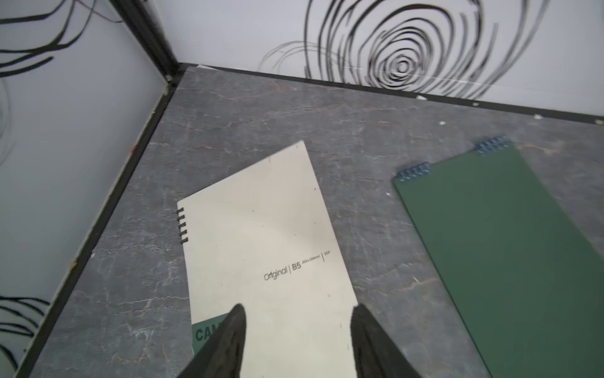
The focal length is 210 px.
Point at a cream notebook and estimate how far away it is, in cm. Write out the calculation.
Location: (263, 256)
Edge pixels: (187, 274), (341, 257)
Span in the image = √((341 − 187)² + (274 − 257)²) = 155 px
Real span ≈ 19.3 cm
Depth = focal length × real span ÷ span in the image = 210 × 19.3 ÷ 155 = 26.1 cm
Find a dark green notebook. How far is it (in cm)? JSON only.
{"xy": [521, 268], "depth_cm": 25.1}
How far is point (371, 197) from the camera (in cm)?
29.0
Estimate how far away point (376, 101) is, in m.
0.348
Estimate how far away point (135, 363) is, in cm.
23.5
